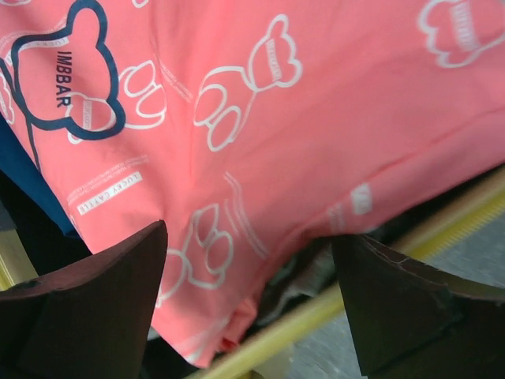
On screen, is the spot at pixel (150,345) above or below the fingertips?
below
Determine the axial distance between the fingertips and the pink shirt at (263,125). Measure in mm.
27mm
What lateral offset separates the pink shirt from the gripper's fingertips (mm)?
right: 7mm
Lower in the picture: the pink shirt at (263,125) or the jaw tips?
the jaw tips
